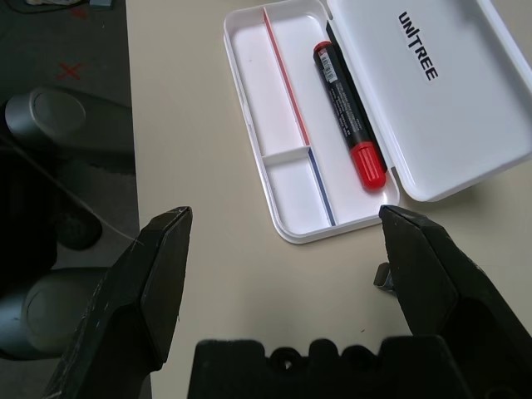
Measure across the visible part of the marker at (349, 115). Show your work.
Real span ≈ 1.7 cm
Opposite edges: (338, 120), (360, 111)
Apparent span = √((360 - 338)² + (120 - 111)²) = 24 px
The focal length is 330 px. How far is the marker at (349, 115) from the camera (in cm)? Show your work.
Distance = focal length · real span / apparent span = 330 · 1.7 / 24 = 23.4 cm
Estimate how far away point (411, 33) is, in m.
0.21
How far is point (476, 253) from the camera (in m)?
0.22
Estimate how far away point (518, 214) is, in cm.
22.9
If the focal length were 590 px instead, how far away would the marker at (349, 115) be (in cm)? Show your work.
Distance = focal length · real span / apparent span = 590 · 1.7 / 24 = 41.8 cm
